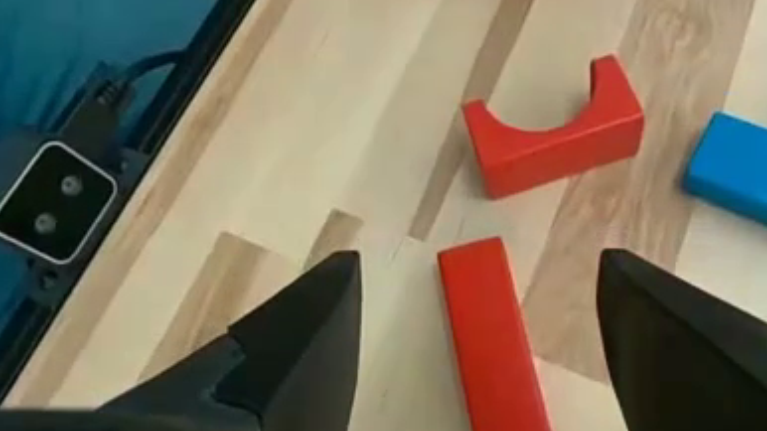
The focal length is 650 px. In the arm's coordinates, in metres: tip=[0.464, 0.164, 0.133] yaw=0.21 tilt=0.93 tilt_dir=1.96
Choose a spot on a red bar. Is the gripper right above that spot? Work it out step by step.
Red bar: pixel (495, 350)
Going straight down, the gripper lands at: (532, 411)
Gap right in the image ≈ -0.009 m
Gap up in the image ≈ 0.019 m
Image right, in the arm's axes = (cos(yaw), sin(yaw)) = (cos(0.21), sin(0.21)) = (0.978, 0.208)
Image up, in the arm's axes = (-sin(yaw), cos(yaw)) = (-0.208, 0.978)
Move = gap right × image right + gap up × image up = -0.009 × (0.978, 0.208) + 0.019 × (-0.208, 0.978) = (-0.013, 0.017) m
Target = tip + move = (0.464, 0.164) + (-0.013, 0.017) = (0.451, 0.181) m
Length of the move = √((-0.013)² + 0.017²) = 0.021 m
Lined up (within 0.02 m)? 0.021 ≥ 0.02, so no
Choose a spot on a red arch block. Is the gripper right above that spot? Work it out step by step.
Red arch block: pixel (551, 140)
Going straight down, the gripper lands at: (532, 411)
Gap right in the image ≈ 0.017 m
Gap up in the image ≈ 0.087 m
Image right, in the arm's axes = (cos(yaw), sin(yaw)) = (cos(0.21), sin(0.21)) = (0.978, 0.208)
Image up, in the arm's axes = (-sin(yaw), cos(yaw)) = (-0.208, 0.978)
Move = gap right × image right + gap up × image up = 0.017 × (0.978, 0.208) + 0.087 × (-0.208, 0.978) = (-0.001, 0.089) m
Target = tip + move = (0.464, 0.164) + (-0.001, 0.089) = (0.463, 0.253) m
Length of the move = √((-0.001)² + 0.089²) = 0.089 m
Lined up (within 0.02 m)? 0.089 ≥ 0.02, so no
